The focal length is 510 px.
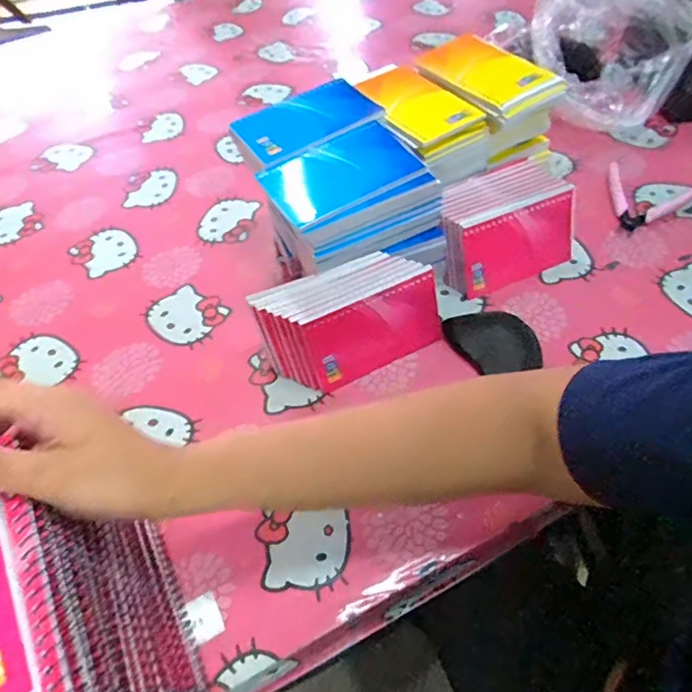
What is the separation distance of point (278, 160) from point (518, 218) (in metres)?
0.24

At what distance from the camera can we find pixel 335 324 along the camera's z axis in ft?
1.47

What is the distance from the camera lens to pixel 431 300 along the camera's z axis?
1.585 feet

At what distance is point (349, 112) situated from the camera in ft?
1.59

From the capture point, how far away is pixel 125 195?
2.236ft

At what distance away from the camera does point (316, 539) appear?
1.323 ft

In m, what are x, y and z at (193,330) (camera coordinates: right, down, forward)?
(-0.161, -0.017, 0.537)

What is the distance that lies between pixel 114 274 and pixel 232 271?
13.9 cm

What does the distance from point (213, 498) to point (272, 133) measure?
0.34 m

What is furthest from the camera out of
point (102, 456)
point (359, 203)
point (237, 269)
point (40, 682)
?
point (237, 269)

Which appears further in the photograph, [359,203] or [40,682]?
[359,203]

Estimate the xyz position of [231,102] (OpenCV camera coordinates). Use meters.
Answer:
(-0.181, -0.384, 0.803)

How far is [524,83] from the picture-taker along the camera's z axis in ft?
1.63

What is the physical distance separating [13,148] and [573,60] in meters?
0.88

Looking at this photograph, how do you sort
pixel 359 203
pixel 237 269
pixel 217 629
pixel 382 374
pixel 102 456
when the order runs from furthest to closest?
pixel 237 269, pixel 382 374, pixel 359 203, pixel 217 629, pixel 102 456

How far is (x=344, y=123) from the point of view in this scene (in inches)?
18.76

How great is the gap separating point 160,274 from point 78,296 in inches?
3.69

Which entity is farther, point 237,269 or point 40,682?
point 237,269

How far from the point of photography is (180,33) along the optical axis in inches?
39.11

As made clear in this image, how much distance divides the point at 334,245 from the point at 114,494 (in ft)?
0.90

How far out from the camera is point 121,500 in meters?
0.26

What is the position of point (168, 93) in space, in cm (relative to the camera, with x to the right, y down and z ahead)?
(-29.1, -41.3, 83.5)

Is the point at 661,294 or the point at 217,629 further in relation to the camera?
the point at 661,294
